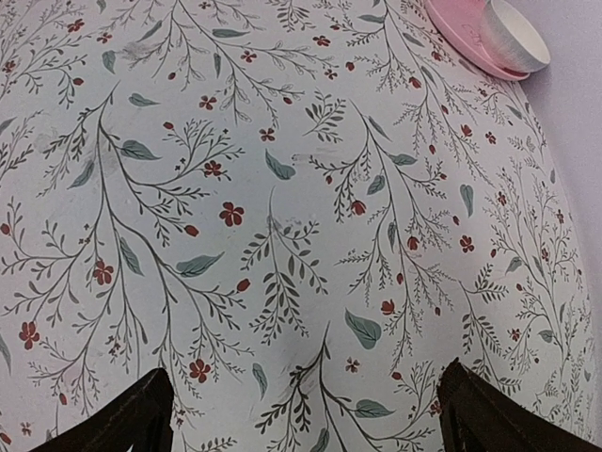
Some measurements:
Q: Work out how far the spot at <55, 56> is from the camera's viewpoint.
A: Somewhere near 8.0 inches.
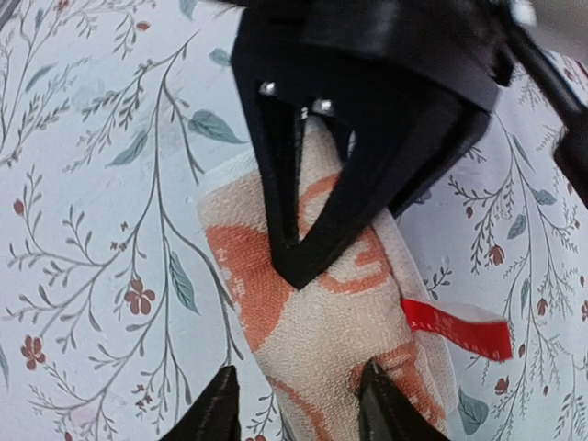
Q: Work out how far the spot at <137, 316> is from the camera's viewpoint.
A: Somewhere near 4.9 inches.
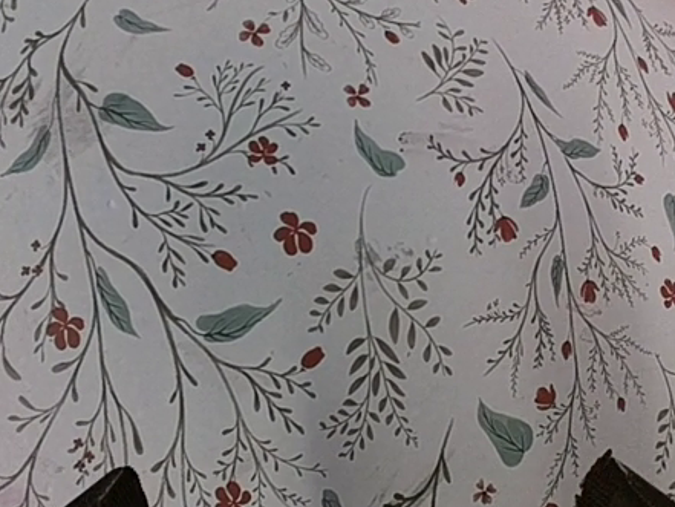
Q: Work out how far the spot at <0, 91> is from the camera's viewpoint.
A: Somewhere near 7.3 inches.
